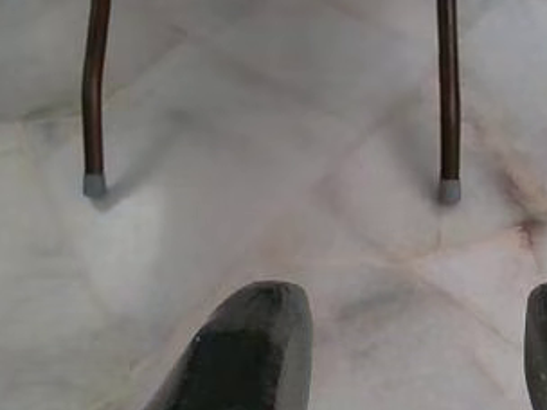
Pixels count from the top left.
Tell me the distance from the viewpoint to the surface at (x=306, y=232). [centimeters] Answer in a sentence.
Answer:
The camera sees the surface at (x=306, y=232) at a depth of 83.1 centimeters.
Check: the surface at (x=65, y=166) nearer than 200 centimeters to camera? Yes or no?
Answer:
yes
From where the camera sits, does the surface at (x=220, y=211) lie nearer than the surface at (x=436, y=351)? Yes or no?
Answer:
no
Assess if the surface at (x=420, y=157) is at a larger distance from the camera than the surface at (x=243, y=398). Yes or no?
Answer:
yes
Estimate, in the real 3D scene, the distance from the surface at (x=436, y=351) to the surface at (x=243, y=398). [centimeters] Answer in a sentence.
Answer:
The distance from the surface at (x=436, y=351) to the surface at (x=243, y=398) is 70.4 centimeters.
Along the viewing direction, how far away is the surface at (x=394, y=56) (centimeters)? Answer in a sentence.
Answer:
The range from the camera to the surface at (x=394, y=56) is 93.2 centimeters.
